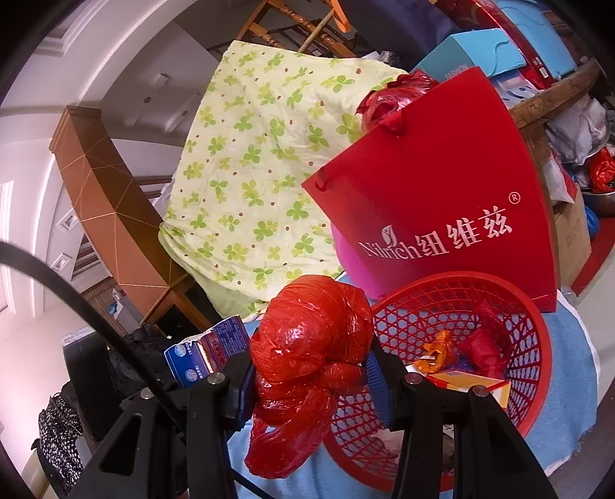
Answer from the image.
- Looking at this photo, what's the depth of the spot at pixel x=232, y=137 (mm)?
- The spot at pixel x=232, y=137 sits about 1087 millimeters away.
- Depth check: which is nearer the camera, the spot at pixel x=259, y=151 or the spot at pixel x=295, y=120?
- The nearer one is the spot at pixel x=295, y=120.
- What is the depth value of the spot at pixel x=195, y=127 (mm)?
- I'd say 1093 millimeters.
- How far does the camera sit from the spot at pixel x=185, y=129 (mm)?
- Somewhere near 3043 millimeters.
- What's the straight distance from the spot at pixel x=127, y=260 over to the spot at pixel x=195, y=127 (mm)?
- Just about 909 millimeters.
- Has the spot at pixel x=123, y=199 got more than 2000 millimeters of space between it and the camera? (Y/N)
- N.
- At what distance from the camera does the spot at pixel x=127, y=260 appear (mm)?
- It's 1134 millimeters away.
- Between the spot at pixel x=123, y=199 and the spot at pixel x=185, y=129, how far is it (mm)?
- My estimate is 2846 millimeters.
